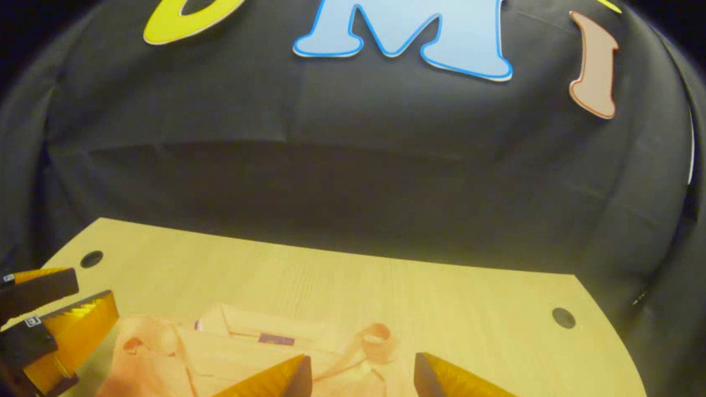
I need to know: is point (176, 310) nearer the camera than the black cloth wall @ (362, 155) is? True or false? True
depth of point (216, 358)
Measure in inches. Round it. Approx. 8 inches
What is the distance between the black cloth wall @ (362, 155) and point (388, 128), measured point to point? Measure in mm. Approx. 60 millimetres
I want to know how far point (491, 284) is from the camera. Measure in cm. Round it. Approx. 38 centimetres
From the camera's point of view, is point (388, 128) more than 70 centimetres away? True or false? False
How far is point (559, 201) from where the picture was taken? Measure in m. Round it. Approx. 0.40 metres
